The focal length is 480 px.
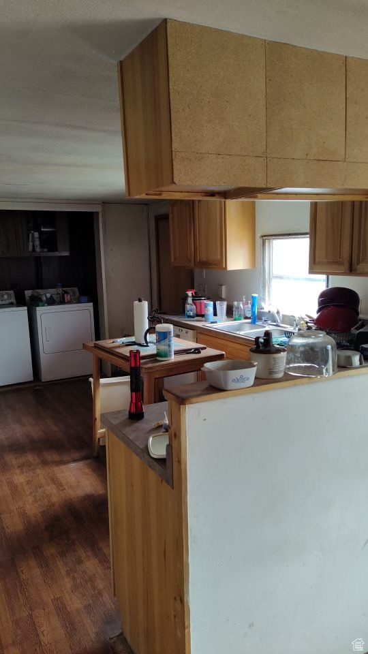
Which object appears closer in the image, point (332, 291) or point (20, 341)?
point (332, 291)

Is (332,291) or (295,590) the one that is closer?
(295,590)

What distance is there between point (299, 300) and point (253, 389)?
278cm

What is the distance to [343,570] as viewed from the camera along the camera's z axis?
6.01 ft

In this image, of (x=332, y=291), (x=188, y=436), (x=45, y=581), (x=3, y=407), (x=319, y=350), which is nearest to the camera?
(x=188, y=436)

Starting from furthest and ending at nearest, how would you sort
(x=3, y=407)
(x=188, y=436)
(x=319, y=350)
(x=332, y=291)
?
(x=3, y=407), (x=332, y=291), (x=319, y=350), (x=188, y=436)

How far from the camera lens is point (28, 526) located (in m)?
2.91

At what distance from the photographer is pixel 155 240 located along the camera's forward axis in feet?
21.1

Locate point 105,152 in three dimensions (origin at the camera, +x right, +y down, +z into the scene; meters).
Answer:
(-0.51, -1.14, 3.14)

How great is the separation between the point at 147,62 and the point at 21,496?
111 inches

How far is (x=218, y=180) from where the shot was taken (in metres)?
1.50

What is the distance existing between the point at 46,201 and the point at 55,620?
486 centimetres

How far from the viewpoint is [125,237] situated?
641 cm

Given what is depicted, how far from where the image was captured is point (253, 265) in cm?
458

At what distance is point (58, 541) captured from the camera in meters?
2.76

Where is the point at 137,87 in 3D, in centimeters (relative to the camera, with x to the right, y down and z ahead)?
(-15, -79, 158)

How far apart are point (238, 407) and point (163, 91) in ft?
3.22

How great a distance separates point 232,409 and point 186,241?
3.70m

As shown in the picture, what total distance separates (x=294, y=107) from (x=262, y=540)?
4.78ft

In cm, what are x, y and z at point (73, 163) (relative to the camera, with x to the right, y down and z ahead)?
(-81, -120, 353)

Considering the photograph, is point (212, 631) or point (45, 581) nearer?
point (212, 631)

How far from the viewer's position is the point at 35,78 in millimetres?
1807

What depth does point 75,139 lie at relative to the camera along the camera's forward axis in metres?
2.78
